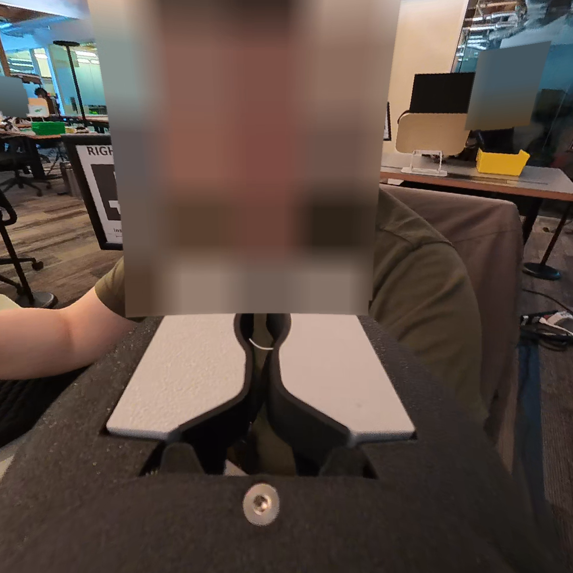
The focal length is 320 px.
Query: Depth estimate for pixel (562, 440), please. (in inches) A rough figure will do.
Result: 51 inches.
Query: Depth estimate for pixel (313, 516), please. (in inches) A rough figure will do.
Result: 2 inches.
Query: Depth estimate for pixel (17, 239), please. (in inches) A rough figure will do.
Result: 104 inches.
